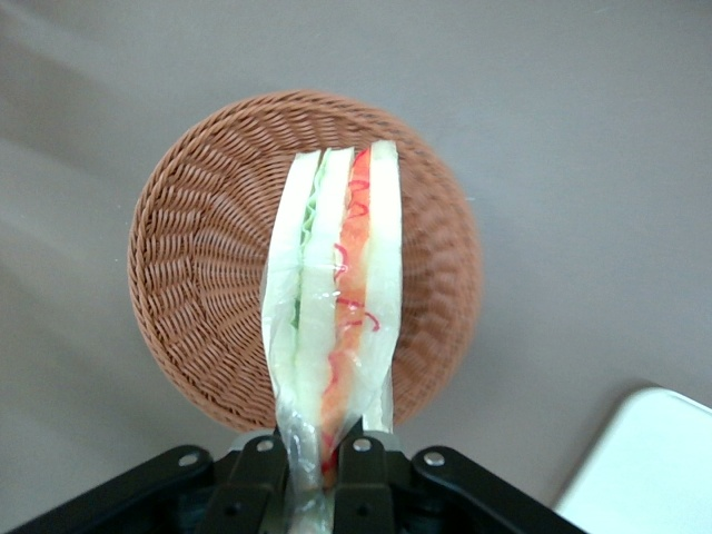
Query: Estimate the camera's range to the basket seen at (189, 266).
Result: Maybe 399 millimeters.
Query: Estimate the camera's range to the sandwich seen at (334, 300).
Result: Maybe 143 millimeters.
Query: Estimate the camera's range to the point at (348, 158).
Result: Maybe 184 millimeters.
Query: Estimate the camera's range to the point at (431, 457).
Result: Maybe 108 millimeters.
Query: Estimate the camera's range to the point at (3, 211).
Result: Maybe 427 millimeters.
